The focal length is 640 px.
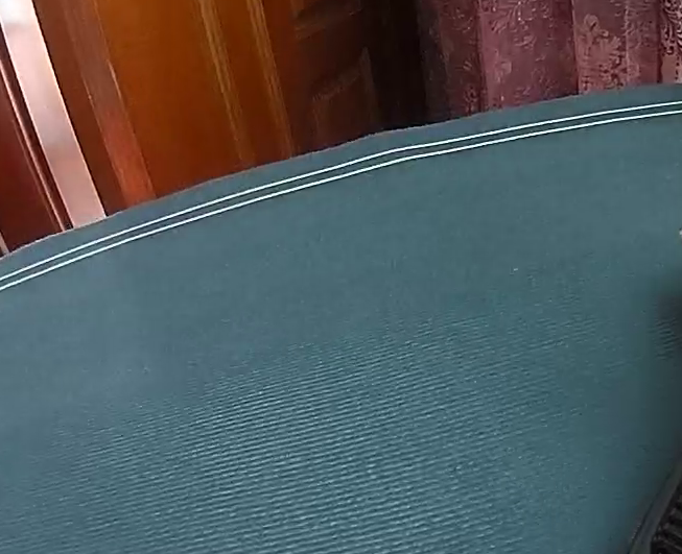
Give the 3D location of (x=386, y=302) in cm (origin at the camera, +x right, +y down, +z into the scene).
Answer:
(1.9, 1.1, 27.0)

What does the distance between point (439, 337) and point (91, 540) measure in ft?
0.492

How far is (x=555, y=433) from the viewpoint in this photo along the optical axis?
19.3 centimetres

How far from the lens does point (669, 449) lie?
17.6 cm

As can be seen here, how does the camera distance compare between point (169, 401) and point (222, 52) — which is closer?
point (169, 401)

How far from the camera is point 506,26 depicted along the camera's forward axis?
1.765ft

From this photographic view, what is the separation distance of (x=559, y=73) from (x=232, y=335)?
42.6 centimetres

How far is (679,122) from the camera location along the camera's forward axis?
374 millimetres

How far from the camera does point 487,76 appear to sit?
58.8 cm

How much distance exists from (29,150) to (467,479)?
1.127 m

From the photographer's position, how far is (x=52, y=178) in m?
1.143

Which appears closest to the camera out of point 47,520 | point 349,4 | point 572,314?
point 47,520

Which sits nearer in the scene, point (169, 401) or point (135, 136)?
point (169, 401)

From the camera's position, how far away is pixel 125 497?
0.694 feet

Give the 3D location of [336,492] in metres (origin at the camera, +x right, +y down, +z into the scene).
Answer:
(-0.002, 0.067, 0.193)

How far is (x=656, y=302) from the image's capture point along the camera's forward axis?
0.772 feet

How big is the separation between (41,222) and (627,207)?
1112 mm

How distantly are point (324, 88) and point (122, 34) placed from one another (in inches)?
13.30

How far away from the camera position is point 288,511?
0.192 m

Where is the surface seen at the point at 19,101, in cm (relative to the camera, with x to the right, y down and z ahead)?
(-59.3, -33.9, 104.5)

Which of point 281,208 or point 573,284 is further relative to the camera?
point 281,208

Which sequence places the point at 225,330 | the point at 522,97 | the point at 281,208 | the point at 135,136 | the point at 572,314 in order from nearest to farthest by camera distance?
the point at 572,314 → the point at 225,330 → the point at 281,208 → the point at 135,136 → the point at 522,97

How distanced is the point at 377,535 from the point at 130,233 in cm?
27.6
